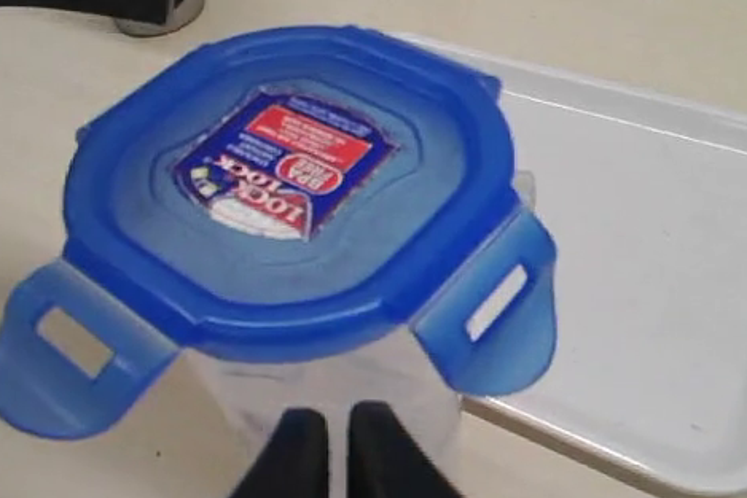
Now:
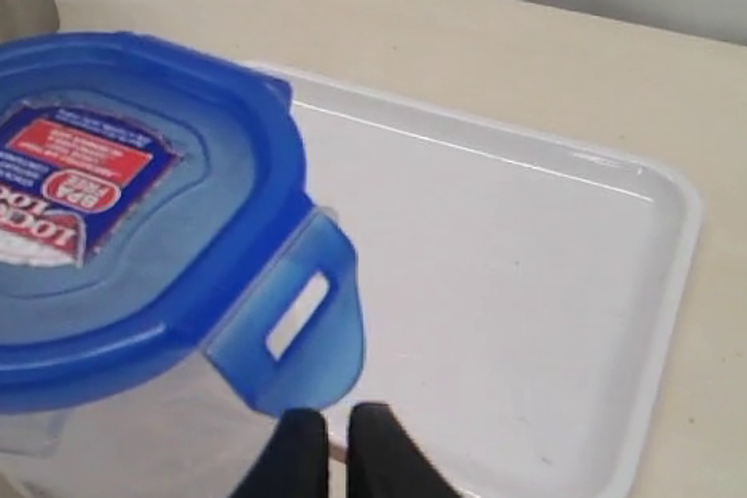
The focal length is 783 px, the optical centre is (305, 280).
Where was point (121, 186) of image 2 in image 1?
[344, 172]
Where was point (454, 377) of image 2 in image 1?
[600, 348]
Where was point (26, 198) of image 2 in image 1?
[262, 176]
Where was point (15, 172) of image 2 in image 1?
[253, 153]
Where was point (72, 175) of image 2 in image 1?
[301, 159]
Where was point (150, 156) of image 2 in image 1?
[370, 145]
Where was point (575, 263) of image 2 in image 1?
[726, 236]
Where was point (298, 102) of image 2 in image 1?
hidden
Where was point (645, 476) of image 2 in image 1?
out of view
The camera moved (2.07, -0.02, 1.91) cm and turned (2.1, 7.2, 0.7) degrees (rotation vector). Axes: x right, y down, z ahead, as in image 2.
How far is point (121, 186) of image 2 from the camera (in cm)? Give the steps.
Same point in image 1: (344, 172)
Lens distortion: small
Without the rotation = (344, 172) rotated by (-2.1, -7.2, -0.7) degrees = (244, 201)
Parallax in x = 244 - 121 = 123 px
Pixels from centre = 244 - 305 = -61 px
Depth = (focal length * move right - pixels from centre * move ahead) / parallax = (783 * 2.07 - (-61) * 1.91) / 123 = (1620.81 - (-116.51)) / 123 = 1737.32 / 123 = 14.1 cm
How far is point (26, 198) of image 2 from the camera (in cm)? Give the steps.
Same point in image 1: (262, 176)
Lens distortion: small
Without the rotation = (262, 176) rotated by (-2.1, -7.2, -0.7) degrees = (161, 205)
Parallax in x = 161 - 26 = 135 px
Pixels from centre = 161 - 305 = -144 px
Depth = (focal length * move right - pixels from centre * move ahead) / parallax = (783 * 2.07 - (-144) * 1.91) / 135 = (1620.81 - (-275.04)) / 135 = 1895.85 / 135 = 14.0 cm
